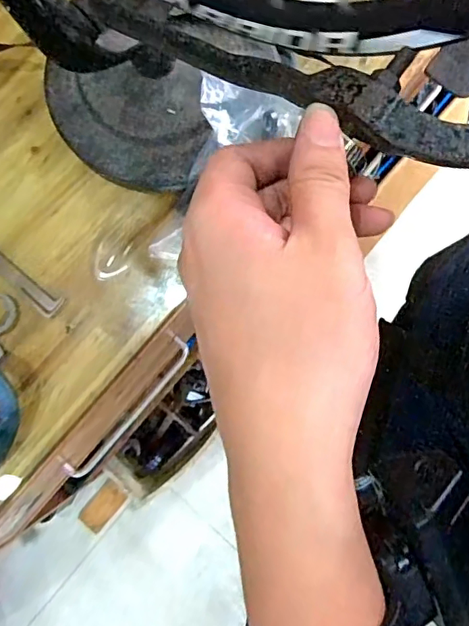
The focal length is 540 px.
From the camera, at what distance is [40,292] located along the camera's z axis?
0.584m

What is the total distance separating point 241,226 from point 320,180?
3.5 centimetres

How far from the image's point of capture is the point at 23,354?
585 millimetres

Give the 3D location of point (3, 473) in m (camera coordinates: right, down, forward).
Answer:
(-0.233, 0.157, 0.590)

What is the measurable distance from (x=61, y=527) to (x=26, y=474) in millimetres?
908

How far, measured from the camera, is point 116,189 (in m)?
0.586

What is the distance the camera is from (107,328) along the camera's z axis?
58.2cm

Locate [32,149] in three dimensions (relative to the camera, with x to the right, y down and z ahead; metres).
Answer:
(-0.224, -0.184, 0.595)

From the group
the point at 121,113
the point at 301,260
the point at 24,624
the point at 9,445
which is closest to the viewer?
the point at 301,260

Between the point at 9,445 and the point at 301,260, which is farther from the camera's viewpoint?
the point at 9,445

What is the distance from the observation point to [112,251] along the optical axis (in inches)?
22.83

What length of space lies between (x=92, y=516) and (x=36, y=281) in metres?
0.959

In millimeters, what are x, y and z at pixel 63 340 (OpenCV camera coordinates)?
(-177, 24, 583)

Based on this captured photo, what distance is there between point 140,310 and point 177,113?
20.8 cm

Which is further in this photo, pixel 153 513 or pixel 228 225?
pixel 153 513

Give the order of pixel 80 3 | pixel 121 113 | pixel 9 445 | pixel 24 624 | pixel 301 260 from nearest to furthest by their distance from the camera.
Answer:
pixel 301 260 → pixel 80 3 → pixel 121 113 → pixel 9 445 → pixel 24 624

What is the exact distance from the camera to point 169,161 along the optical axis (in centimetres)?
54.2

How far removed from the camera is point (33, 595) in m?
1.420

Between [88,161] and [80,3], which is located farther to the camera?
[88,161]

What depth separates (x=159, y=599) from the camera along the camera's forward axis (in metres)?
1.412

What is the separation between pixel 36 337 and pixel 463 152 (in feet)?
1.612

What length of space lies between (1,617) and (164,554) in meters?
0.402

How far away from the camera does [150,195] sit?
22.92 inches
